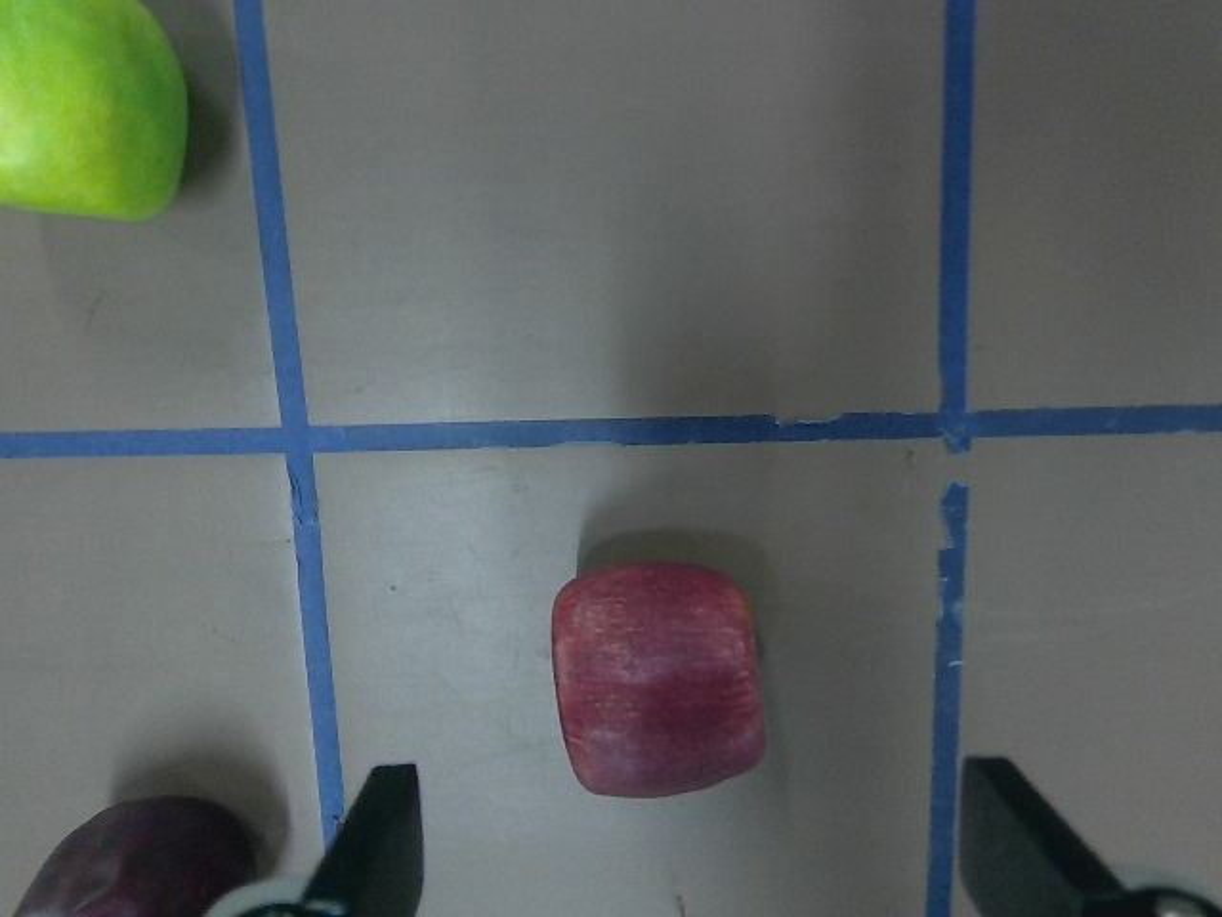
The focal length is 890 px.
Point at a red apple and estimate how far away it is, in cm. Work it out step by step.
Pixel: (655, 667)
Opposite edges: (643, 565), (671, 794)
Span in the image = sqrt((671 - 643)**2 + (794 - 565)**2) = 231 px
Physical span ~ 7.3 cm
Distance from the camera = focal length * physical span / span in the image = 890 * 7.3 / 231 = 28.1 cm
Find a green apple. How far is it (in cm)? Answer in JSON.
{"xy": [90, 71], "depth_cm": 25.2}
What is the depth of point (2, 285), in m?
0.32
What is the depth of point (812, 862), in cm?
35.7
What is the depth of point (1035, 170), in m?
0.30
